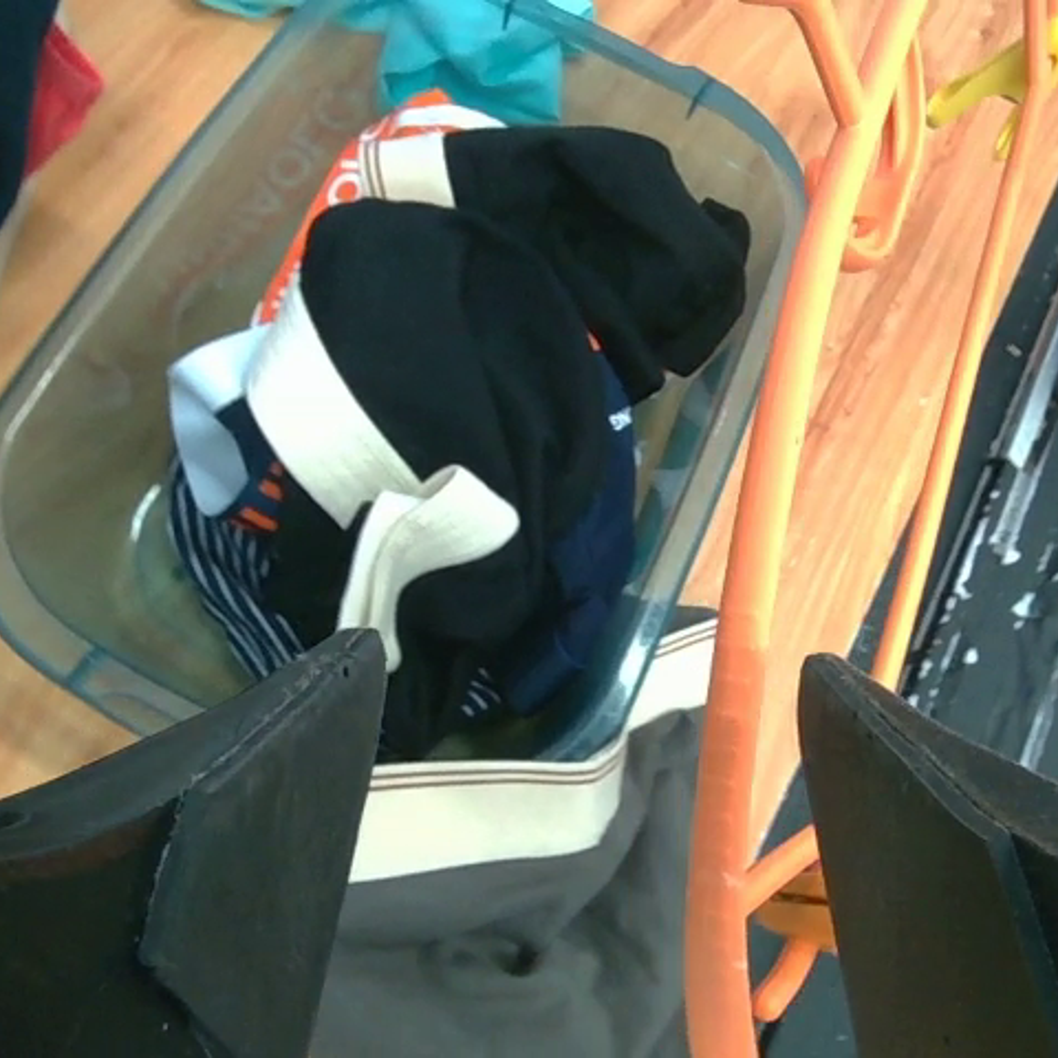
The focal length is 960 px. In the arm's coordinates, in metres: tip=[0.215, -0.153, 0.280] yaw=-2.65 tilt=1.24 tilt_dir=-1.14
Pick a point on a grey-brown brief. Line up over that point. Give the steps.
Grey-brown brief: pixel (523, 970)
Where the gripper would land: (495, 778)
Offset right in the image ≈ 0.016 m
Offset up in the image ≈ -0.061 m
Image right, in the arm's axes = (cos(yaw), sin(yaw)) = (cos(-2.65), sin(-2.65)) = (-0.882, -0.472)
Image up, in the arm's axes = (-sin(yaw), cos(yaw)) = (0.472, -0.882)
Move = offset right × image right + offset up × image up = 0.016 × (-0.882, -0.472) + (-0.061) × (0.472, -0.882) = (-0.043, 0.046) m
Target = tip + move = (0.215, -0.153) + (-0.043, 0.046) = (0.172, -0.107) m
Distance to move = √((-0.043)² + 0.046²) = 0.063 m
Lined up already (within 0.02 m)? 0.063 ≥ 0.02, so no
